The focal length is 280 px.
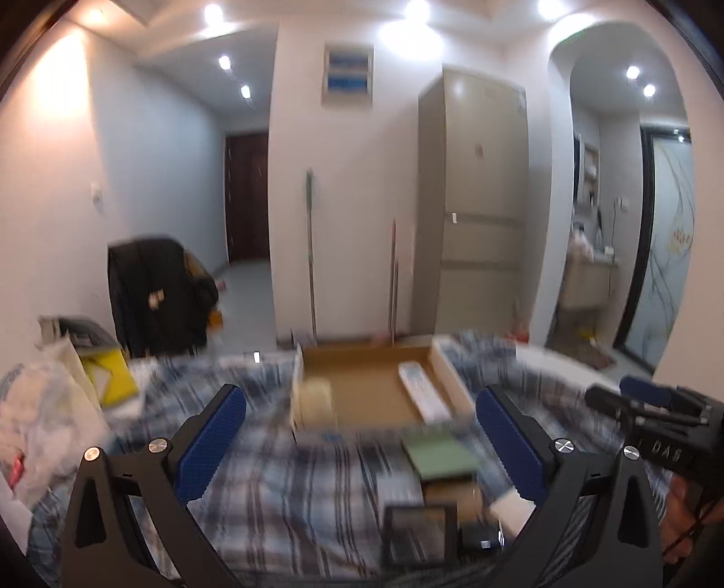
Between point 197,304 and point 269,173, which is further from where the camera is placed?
point 269,173

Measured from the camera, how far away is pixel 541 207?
141.5cm

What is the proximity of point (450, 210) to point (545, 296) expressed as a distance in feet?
3.142

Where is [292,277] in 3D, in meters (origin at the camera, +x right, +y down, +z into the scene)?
(-0.445, -0.183, 1.745)

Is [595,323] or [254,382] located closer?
[254,382]

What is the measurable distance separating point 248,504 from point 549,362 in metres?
0.600

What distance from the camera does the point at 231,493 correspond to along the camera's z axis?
9.35 inches

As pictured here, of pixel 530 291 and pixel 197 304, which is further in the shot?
pixel 530 291

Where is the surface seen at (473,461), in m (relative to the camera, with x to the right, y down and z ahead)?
(0.127, 0.177, 0.261)

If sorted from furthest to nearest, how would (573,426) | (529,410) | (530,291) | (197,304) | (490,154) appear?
(530,291) → (197,304) → (490,154) → (529,410) → (573,426)

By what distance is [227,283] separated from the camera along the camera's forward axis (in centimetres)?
324.2

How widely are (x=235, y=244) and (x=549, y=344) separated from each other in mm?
4316

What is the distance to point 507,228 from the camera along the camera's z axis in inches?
51.01

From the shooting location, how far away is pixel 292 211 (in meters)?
1.598

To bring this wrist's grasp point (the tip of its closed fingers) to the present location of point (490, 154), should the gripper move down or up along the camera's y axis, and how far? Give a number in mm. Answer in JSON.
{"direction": "up", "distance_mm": 790}

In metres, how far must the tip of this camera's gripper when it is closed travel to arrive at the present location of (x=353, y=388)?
0.315

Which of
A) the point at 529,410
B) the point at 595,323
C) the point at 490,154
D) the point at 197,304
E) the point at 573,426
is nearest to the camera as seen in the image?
the point at 573,426

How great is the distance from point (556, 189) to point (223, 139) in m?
4.348

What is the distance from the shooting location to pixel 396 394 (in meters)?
0.419

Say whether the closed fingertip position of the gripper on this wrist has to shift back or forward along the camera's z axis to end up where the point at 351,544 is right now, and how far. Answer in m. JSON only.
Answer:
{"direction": "forward", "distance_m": 0.066}

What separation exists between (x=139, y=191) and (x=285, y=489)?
2.519 metres

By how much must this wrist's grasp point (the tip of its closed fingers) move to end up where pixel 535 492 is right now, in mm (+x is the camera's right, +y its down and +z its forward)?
(52, 21, -74)

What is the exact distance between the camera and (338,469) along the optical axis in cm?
29.0

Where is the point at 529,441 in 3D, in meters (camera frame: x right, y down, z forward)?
(0.053, 0.043, 0.068)

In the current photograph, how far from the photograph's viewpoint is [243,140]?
343.2cm

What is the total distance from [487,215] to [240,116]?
13.239 ft

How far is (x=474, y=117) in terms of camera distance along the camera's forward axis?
3.470ft
